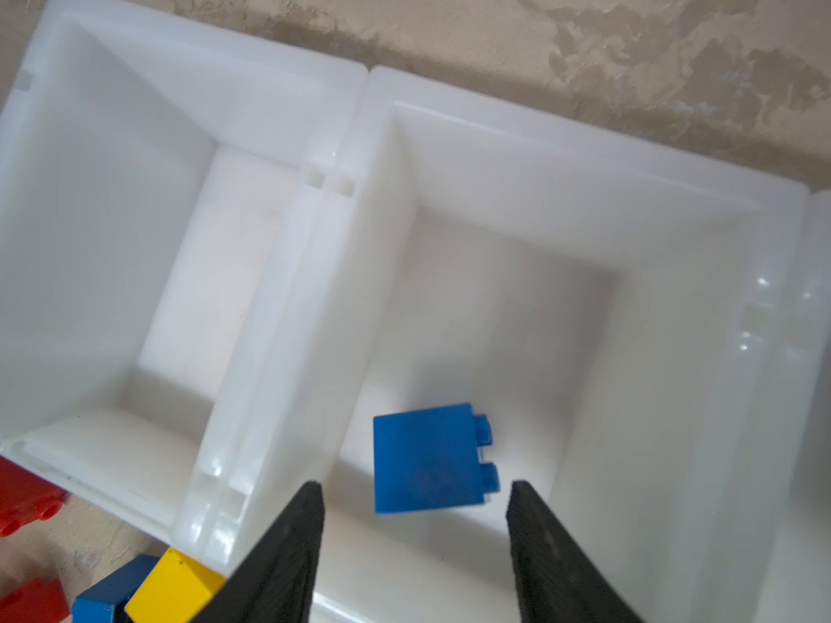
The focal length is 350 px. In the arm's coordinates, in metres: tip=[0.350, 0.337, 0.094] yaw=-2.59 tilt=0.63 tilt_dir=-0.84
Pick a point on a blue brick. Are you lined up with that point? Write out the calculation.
Blue brick: pixel (427, 457)
Where the gripper would land if it went straight down: (424, 467)
Offset right in the picture ≈ 0.001 m
Offset up in the picture ≈ 0.003 m
Picture right, in the arm's axes = (cos(yaw), sin(yaw)) = (cos(-2.59), sin(-2.59)) = (-0.852, -0.524)
Picture up, in the arm's axes = (-sin(yaw), cos(yaw)) = (0.524, -0.852)
Move = offset right × picture right + offset up × picture up = 0.001 × (-0.852, -0.524) + 0.003 × (0.524, -0.852) = (0.001, -0.003) m
Goal = tip + move = (0.350, 0.337) + (0.001, -0.003) = (0.351, 0.334) m
Length of the move = √(0.001² + (-0.003)²) = 0.003 m
Lined up (within 0.02 m)? 0.003 < 0.02, so yes
